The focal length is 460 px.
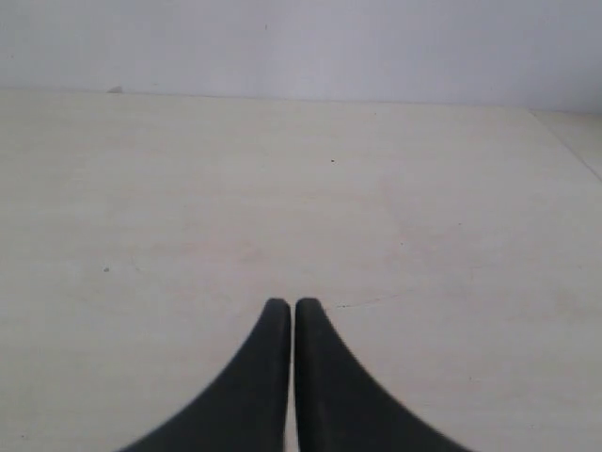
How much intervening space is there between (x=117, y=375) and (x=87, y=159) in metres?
0.29

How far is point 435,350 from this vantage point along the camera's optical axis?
0.33 metres

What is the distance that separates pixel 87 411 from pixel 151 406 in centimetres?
3.7

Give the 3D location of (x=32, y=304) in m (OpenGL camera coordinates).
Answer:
(-0.196, -0.072, -0.343)

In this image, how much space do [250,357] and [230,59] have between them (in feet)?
2.00

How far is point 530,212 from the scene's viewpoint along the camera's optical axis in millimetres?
476

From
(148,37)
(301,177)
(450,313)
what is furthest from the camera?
(148,37)

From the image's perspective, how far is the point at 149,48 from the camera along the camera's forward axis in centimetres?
63.1

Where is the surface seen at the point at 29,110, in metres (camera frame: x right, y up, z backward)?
(-0.353, 0.126, -0.613)

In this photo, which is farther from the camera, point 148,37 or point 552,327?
point 148,37

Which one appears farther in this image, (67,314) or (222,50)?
(222,50)

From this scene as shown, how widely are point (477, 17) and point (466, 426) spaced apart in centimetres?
53.3

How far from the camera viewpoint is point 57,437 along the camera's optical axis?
0.26 metres

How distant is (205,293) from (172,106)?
36.7 centimetres

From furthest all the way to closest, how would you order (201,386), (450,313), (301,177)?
(301,177), (450,313), (201,386)

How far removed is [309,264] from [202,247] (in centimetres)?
9.5

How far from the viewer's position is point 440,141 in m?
0.60

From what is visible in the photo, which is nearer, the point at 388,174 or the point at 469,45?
the point at 388,174

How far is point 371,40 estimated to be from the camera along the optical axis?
636 millimetres

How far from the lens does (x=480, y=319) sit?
353mm

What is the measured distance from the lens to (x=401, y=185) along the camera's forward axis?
50.7 centimetres

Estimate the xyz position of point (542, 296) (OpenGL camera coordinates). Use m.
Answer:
(0.196, -0.072, -0.378)

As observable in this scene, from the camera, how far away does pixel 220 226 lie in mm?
430
